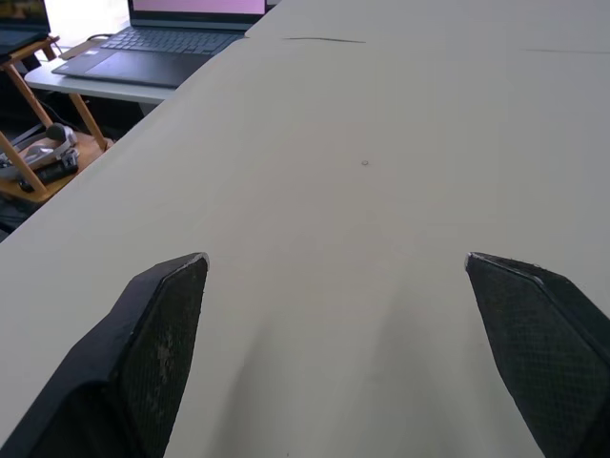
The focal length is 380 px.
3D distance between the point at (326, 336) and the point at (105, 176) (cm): 15.7
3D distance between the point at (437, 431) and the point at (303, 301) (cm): 5.9
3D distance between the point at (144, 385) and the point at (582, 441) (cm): 7.3
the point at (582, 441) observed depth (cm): 6.1
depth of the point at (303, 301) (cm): 13.6
